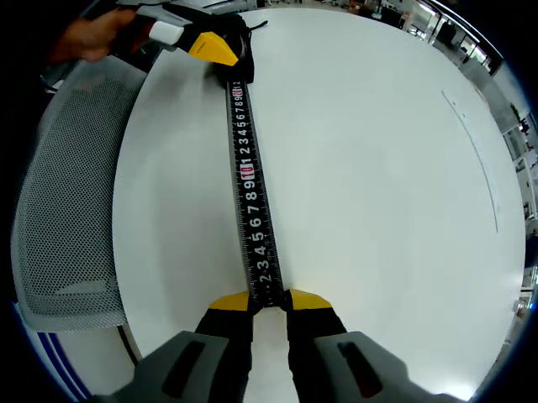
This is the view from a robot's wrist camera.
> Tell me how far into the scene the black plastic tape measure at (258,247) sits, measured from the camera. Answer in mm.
About 116 millimeters.
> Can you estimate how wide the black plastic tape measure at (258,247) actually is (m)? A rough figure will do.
About 0.02 meters.
